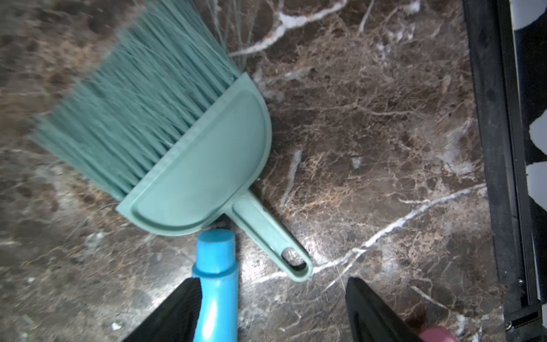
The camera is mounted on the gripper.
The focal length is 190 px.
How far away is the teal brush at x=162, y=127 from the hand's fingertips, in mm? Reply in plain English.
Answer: It measures 115 mm.
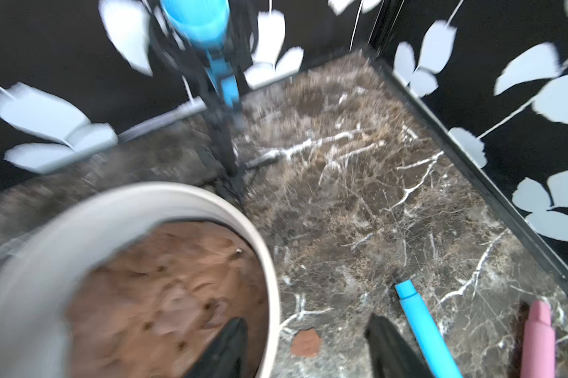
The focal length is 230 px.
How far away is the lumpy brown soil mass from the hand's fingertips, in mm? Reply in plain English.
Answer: It measures 196 mm.
